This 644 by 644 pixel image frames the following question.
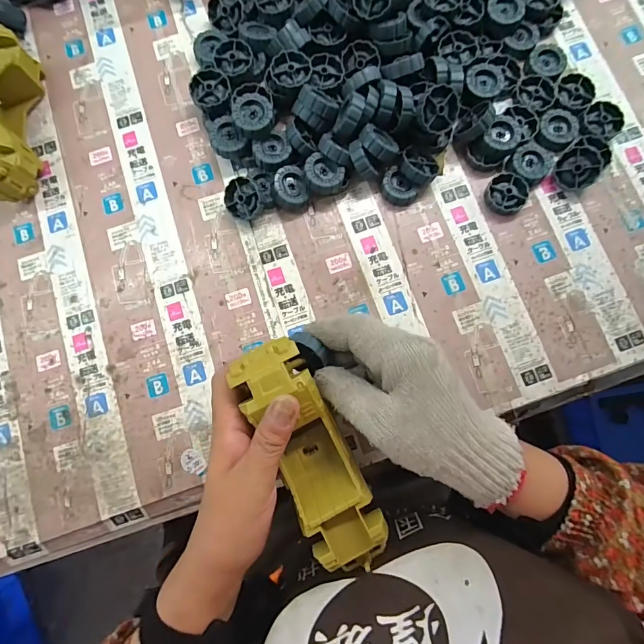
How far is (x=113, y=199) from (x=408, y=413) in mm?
355

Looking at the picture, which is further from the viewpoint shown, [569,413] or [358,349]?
[569,413]

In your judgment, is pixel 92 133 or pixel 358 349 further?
pixel 92 133

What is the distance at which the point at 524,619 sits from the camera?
8.53 inches

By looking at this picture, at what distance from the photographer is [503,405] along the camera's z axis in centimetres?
35.7

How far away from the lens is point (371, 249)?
15.10 inches

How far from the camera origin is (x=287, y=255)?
38.3cm

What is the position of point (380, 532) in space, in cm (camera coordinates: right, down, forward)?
(3.9, 14.2, 26.5)

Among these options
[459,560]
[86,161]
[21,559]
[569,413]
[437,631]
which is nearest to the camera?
[437,631]

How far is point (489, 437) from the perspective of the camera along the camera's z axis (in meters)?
0.256

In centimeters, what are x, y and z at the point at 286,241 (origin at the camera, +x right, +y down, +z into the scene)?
(-3.5, -7.9, 38.5)

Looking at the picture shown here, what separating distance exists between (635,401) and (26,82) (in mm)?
1269

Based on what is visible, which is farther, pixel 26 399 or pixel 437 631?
pixel 26 399

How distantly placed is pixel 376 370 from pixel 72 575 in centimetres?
124.4

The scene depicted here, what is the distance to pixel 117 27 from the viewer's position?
43.1cm

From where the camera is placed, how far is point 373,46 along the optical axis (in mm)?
394

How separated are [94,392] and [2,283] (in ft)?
0.497

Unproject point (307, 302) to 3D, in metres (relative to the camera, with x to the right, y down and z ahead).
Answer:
(-0.014, -0.019, 0.375)

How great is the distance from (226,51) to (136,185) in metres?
0.163

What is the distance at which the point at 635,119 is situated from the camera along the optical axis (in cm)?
40.1

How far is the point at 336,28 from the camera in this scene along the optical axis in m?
0.395

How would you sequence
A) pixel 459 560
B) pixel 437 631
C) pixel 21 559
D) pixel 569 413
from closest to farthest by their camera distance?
pixel 437 631 → pixel 459 560 → pixel 21 559 → pixel 569 413

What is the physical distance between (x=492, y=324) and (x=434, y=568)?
0.697 ft
